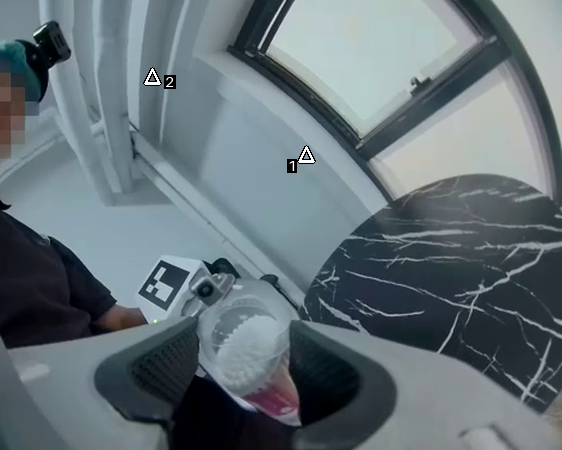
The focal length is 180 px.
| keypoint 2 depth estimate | 26.1 inches. |
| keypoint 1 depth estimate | 28.5 inches. |
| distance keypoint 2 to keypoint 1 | 36.8 inches. |
